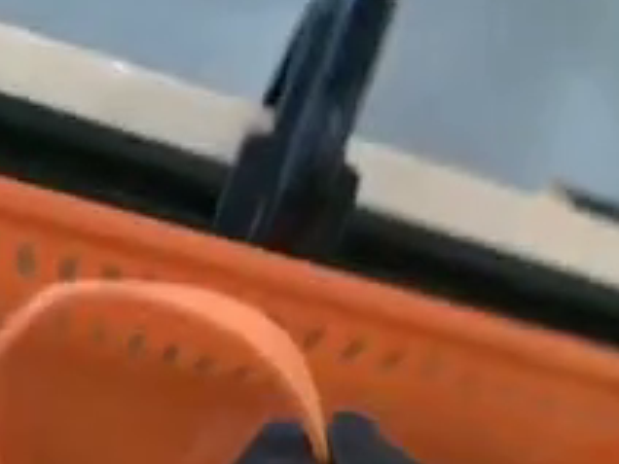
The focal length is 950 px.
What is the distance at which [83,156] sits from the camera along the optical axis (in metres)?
0.189

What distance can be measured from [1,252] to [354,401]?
0.071 meters

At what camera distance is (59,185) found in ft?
0.617

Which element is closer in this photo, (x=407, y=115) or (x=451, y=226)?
(x=451, y=226)

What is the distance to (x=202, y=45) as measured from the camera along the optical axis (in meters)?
0.877

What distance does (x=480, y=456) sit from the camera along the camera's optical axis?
0.194 metres

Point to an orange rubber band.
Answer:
[48,401]

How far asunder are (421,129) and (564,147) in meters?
0.149

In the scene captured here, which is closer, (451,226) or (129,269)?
(129,269)

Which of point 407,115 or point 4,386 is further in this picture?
point 407,115

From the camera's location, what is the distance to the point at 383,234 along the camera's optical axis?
7.73 inches

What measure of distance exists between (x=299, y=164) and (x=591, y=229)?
0.080m

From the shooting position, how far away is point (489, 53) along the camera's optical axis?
97.7 centimetres

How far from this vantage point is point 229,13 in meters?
0.895

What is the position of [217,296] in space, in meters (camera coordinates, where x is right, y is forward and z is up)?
(-0.014, 0.146, -0.010)

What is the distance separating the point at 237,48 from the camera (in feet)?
2.905

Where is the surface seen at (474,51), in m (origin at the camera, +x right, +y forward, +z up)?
(0.161, 0.973, 0.178)

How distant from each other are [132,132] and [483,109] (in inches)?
31.23
